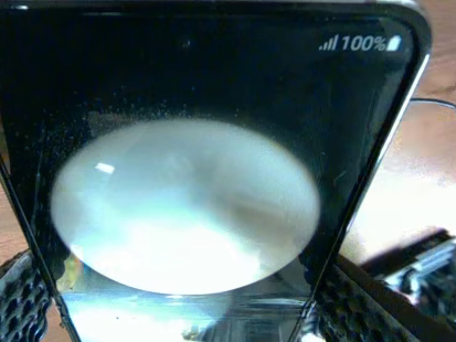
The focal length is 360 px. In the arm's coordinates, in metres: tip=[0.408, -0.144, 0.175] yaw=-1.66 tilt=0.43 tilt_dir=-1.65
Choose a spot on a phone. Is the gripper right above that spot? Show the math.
Phone: at (188, 155)
Going straight down, the gripper lands at: (186, 270)
Offset right in the picture ≈ -0.005 m
Offset up in the picture ≈ 0.042 m
Picture right, in the arm's axes = (cos(yaw), sin(yaw)) = (cos(-1.66), sin(-1.66)) = (-0.089, -0.996)
Picture up, in the arm's axes = (-sin(yaw), cos(yaw)) = (0.996, -0.089)
Move = offset right × picture right + offset up × picture up = -0.005 × (-0.089, -0.996) + 0.042 × (0.996, -0.089) = (0.042, 0.001) m
Goal = tip + move = (0.408, -0.144) + (0.042, 0.001) = (0.450, -0.143) m
Length of the move = √(0.042² + 0.001²) = 0.042 m
Lined up (within 0.02 m)? 0.042 ≥ 0.02, so no
